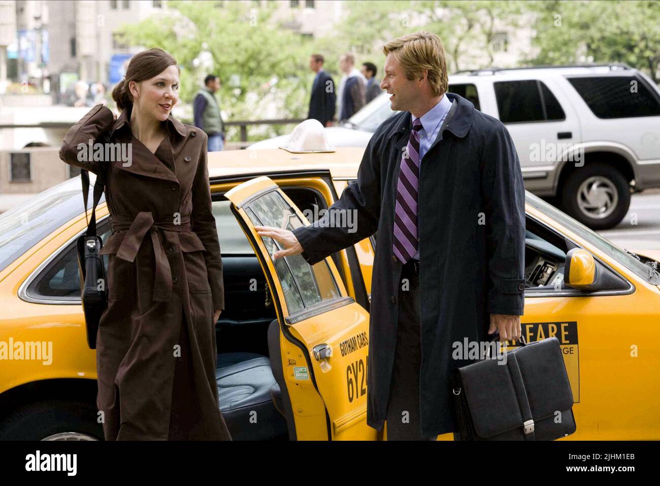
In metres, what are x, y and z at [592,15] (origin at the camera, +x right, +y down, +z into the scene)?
(8.33, -7.21, 28.41)

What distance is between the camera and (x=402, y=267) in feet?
10.6

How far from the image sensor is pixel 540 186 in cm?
1118

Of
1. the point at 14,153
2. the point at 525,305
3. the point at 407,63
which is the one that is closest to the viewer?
the point at 407,63

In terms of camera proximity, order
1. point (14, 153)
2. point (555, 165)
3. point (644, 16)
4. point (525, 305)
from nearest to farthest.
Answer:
point (525, 305) → point (555, 165) → point (14, 153) → point (644, 16)

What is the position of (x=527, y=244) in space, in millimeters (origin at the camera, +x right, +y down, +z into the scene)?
(997, 6, 4527)

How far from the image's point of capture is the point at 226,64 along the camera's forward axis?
29.4 m

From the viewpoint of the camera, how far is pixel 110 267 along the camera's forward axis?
3402 millimetres

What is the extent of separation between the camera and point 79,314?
362 centimetres

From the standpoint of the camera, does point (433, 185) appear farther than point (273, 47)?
No

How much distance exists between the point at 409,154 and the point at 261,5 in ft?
97.1

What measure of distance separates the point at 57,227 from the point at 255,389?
1.23 m

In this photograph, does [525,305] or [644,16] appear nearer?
[525,305]

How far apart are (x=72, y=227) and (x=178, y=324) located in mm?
702

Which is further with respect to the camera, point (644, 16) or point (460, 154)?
point (644, 16)

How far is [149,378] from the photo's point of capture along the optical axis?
3.36m

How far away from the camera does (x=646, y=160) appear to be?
36.5ft

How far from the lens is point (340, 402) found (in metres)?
3.44

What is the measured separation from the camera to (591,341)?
3.85 meters

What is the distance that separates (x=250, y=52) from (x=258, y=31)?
0.84 meters

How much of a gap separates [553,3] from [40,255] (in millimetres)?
28178

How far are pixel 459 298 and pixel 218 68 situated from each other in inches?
1071

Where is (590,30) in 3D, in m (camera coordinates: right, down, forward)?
(8.35, -6.79, 28.67)
